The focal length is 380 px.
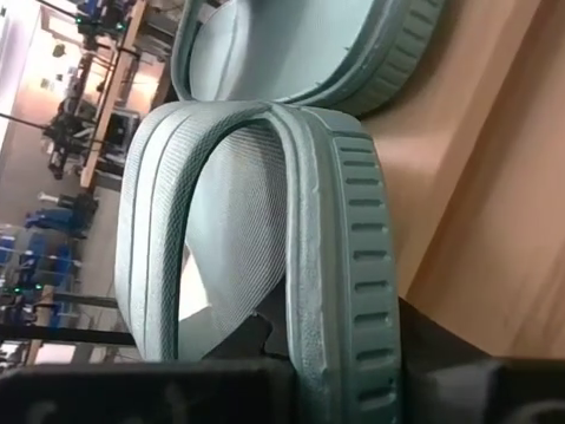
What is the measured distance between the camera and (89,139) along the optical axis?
2710 mm

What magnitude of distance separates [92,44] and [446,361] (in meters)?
3.175

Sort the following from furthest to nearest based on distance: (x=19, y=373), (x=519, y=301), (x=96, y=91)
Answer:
(x=96, y=91) → (x=519, y=301) → (x=19, y=373)

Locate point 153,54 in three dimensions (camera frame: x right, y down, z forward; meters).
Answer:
(-0.863, -1.054, 2.578)

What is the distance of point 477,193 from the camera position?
16.6 centimetres

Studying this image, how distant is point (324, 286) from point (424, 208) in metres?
0.090

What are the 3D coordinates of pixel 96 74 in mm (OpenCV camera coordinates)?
(-1257, -924, 2591)

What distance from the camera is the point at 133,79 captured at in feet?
8.523

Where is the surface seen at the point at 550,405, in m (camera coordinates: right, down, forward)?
(0.025, 0.018, 0.035)

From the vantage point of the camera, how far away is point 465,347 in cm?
6.2

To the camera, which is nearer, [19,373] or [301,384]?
[19,373]

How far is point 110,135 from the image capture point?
2663 millimetres

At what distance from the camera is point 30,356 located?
2.653 m

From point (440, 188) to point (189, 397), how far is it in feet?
0.413

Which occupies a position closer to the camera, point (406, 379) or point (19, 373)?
point (19, 373)

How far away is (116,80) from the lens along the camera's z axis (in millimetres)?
2457

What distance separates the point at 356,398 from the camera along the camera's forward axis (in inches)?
2.35

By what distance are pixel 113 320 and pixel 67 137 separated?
1707mm

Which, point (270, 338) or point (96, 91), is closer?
point (270, 338)

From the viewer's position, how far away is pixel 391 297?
0.066 metres

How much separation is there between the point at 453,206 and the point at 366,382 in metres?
0.134

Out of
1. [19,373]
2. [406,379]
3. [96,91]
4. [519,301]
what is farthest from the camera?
[96,91]

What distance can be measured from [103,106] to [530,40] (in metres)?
2.737
